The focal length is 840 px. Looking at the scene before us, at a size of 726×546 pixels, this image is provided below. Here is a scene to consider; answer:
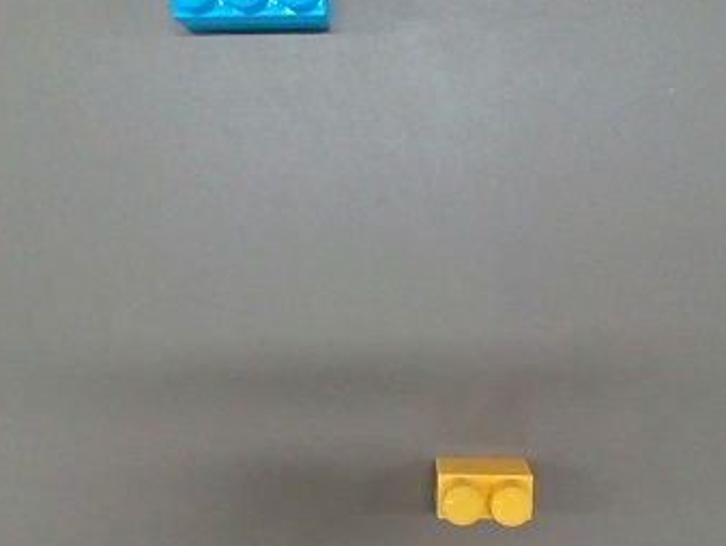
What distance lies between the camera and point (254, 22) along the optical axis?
0.527 m

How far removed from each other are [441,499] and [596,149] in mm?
251

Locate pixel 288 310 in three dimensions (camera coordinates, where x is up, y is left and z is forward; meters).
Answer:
(-0.026, 0.051, 0.568)

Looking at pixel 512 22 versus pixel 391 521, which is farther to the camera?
pixel 391 521

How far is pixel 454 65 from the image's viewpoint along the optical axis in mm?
550

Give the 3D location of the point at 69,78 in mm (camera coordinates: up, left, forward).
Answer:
(128, 194, 555)

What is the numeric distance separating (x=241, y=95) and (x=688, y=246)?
313mm

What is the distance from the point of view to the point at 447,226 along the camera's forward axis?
0.560 m

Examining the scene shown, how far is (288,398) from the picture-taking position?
0.575 metres

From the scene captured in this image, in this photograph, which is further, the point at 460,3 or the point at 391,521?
the point at 391,521

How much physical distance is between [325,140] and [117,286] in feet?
0.570

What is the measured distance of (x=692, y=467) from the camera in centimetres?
57.4

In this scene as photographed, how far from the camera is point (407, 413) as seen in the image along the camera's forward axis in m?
0.574

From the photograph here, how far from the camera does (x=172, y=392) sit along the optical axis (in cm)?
57.6

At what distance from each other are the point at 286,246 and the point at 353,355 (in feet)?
0.287

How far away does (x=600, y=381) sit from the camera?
569 mm

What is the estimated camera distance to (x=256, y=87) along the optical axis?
1.817 feet

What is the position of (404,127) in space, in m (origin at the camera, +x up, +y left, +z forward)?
(0.095, -0.027, 0.554)

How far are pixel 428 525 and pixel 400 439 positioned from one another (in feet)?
0.218
